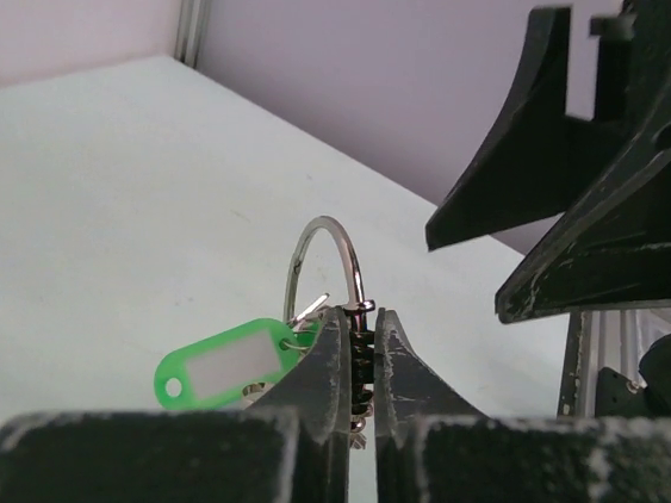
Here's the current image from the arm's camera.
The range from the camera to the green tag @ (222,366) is 17.8 cm.
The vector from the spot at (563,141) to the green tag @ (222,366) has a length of 18.4 cm.
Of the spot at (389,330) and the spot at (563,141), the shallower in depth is the spot at (389,330).
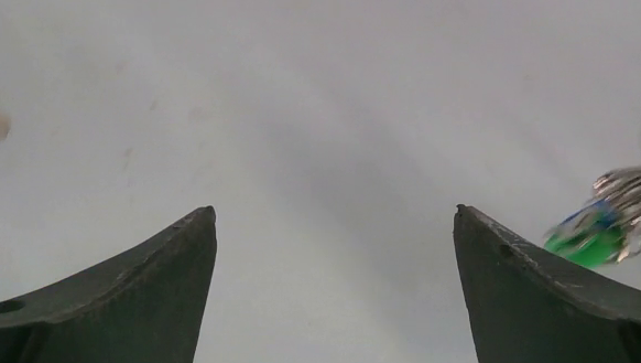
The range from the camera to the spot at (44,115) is 38.1 cm.
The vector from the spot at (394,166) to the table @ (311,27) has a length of 16.7 cm.
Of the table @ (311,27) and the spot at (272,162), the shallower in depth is the spot at (272,162).
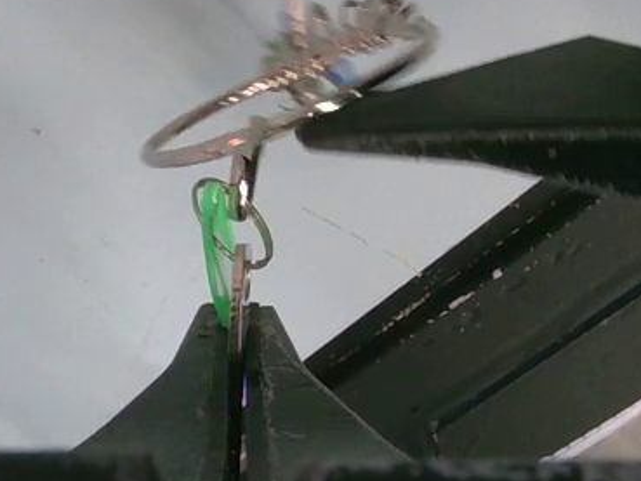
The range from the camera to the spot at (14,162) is 38.5 cm.
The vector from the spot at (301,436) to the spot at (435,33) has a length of 31.6 cm.
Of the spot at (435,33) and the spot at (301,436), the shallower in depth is the spot at (301,436).
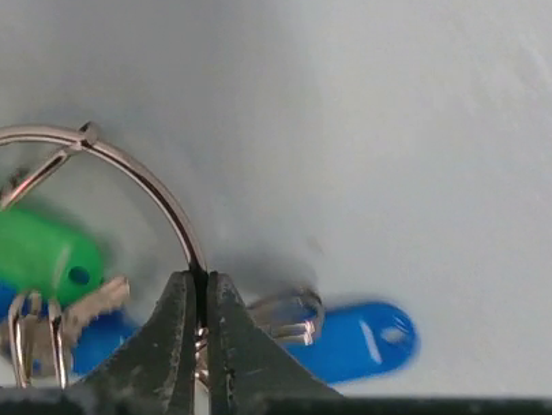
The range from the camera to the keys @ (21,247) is 15.4 cm.
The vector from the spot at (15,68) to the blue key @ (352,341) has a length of 11.2 cm.
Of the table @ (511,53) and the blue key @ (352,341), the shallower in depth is the table.
